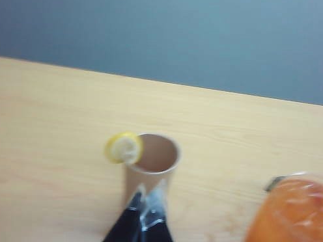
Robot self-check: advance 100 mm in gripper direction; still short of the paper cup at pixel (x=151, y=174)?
Yes
